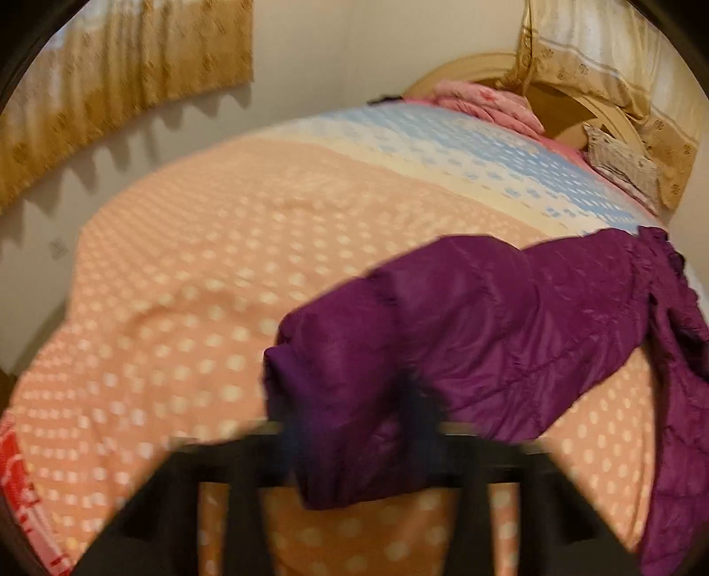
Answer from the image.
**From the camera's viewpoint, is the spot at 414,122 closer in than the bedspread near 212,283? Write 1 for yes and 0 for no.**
0

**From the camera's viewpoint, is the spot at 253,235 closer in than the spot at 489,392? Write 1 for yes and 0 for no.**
0

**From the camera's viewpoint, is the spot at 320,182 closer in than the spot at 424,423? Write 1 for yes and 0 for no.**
0

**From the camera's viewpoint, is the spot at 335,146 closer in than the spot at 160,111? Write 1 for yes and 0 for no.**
1

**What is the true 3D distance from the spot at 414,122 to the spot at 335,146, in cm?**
35.9 centimeters.

